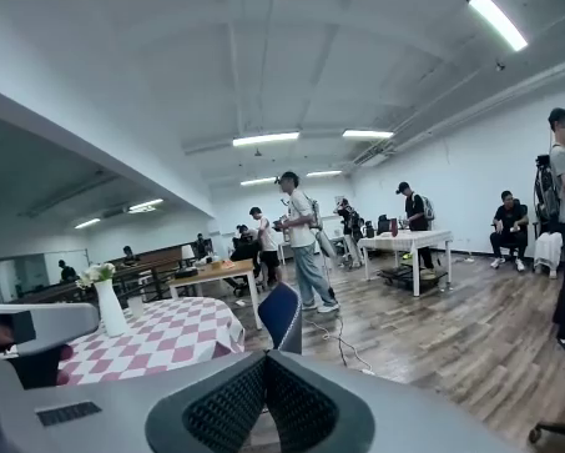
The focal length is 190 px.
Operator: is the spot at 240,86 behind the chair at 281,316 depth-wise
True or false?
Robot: true
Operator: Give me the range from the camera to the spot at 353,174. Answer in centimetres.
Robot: about 686.1 centimetres
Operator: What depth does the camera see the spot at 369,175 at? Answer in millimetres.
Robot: about 6196 millimetres
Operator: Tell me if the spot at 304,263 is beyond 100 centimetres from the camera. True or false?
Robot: true
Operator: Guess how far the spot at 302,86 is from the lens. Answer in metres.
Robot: about 3.204 metres
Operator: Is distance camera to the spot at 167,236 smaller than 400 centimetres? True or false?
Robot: false
